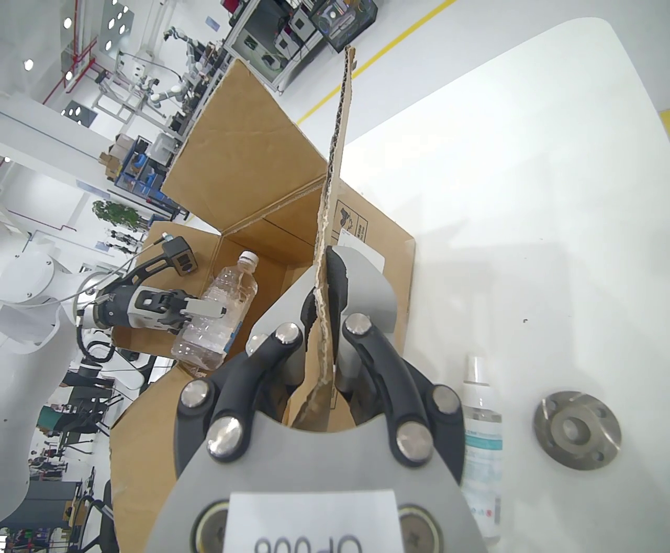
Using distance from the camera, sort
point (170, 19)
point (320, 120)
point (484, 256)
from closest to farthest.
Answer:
point (484, 256), point (320, 120), point (170, 19)

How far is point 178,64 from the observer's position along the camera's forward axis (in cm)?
468.4

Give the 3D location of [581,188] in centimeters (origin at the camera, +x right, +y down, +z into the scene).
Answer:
(24.5, -7.7, 21.9)

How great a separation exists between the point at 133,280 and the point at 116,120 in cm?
678.7

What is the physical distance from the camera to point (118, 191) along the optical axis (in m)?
4.926

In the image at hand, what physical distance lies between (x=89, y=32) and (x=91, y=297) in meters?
7.791

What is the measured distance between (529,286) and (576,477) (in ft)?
0.506

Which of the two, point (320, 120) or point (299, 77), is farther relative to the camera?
point (299, 77)

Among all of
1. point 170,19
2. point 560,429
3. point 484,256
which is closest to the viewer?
point 560,429

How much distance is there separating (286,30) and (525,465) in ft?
12.673

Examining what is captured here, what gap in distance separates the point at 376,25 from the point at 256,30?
1671 mm

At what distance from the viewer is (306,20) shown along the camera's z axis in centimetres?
258.2

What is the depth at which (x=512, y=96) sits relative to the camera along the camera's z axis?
300 mm

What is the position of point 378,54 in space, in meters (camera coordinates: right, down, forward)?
(0.414, -1.673, 1.864)

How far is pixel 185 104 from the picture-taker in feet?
14.337

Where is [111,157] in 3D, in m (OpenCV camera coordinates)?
(-4.312, -2.258, 4.842)

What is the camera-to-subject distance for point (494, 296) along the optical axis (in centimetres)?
24.9

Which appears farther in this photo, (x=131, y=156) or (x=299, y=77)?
(x=131, y=156)

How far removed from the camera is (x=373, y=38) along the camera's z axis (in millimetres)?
2016

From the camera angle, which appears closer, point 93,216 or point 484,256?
point 484,256

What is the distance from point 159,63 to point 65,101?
7.286ft

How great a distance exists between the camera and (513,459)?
19.4 centimetres

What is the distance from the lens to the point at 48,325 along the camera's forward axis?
0.977ft
